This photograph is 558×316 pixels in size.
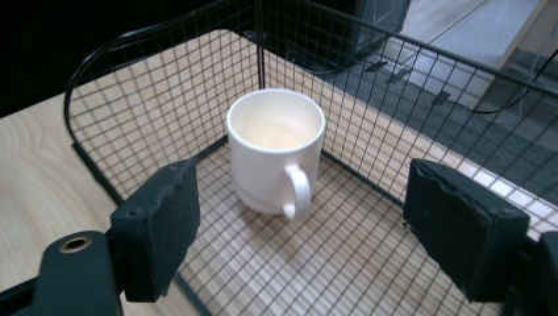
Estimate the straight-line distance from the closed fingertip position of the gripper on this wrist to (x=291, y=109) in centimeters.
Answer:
16.5

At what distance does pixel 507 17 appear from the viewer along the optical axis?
1.876 metres

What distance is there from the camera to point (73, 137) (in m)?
0.214

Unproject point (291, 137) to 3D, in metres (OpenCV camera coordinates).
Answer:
(0.013, -0.020, 0.287)

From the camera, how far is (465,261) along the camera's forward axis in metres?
0.069

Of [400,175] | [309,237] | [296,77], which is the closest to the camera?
[309,237]

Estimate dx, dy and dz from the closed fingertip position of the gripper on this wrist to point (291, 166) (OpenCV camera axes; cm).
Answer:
(0.1, 0.0, 10.6)

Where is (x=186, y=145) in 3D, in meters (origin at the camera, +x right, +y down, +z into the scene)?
(-0.115, -0.015, 0.356)

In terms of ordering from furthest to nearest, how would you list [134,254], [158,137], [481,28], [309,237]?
1. [481,28]
2. [158,137]
3. [309,237]
4. [134,254]

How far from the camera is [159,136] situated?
1.196ft

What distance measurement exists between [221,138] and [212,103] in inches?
3.31

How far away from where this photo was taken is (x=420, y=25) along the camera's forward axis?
180.1cm

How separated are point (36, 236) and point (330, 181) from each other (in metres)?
0.300

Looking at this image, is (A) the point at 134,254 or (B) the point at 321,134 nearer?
(A) the point at 134,254

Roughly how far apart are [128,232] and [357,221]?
0.251 m

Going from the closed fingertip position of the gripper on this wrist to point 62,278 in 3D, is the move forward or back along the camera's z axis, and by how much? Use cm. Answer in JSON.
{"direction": "back", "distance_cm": 6.3}

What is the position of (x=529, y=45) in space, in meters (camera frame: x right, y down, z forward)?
(0.937, -0.419, 1.061)

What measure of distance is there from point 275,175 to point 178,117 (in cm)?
21.7

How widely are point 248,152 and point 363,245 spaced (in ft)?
0.470

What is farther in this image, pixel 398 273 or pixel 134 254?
pixel 398 273

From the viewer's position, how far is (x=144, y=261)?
64 millimetres

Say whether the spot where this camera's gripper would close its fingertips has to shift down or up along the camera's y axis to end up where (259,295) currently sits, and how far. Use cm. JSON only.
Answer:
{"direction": "down", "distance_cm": 11.0}

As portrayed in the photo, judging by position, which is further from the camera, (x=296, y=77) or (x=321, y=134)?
(x=296, y=77)

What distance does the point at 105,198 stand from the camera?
0.995 ft

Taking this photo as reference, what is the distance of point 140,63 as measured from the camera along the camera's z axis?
48.3 cm

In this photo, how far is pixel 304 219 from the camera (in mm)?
285

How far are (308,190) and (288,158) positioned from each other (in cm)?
2.8
